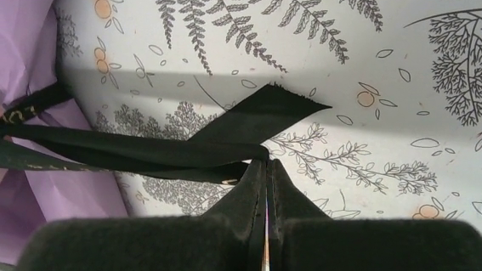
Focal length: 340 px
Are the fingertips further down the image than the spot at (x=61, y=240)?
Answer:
No.
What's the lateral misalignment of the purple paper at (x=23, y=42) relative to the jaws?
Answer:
About 14.0 centimetres to the left, I think.
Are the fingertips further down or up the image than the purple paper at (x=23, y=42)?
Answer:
In the image, the fingertips appear further down.
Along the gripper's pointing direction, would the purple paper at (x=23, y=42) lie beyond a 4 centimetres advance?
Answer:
yes
